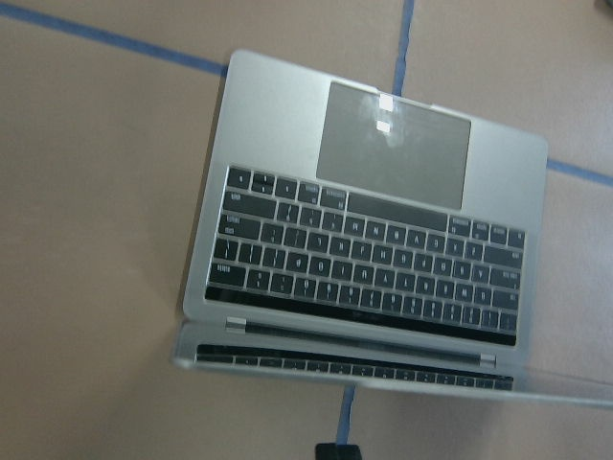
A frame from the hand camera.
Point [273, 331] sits 34.7 cm from the camera.
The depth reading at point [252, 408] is 34.5 cm.
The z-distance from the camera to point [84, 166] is 33.0 cm.
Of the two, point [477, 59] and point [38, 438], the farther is point [477, 59].
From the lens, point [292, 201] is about 36.1 cm away.
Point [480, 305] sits 39.5 cm from the camera.
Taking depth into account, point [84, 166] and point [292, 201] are 15.8 cm apart.
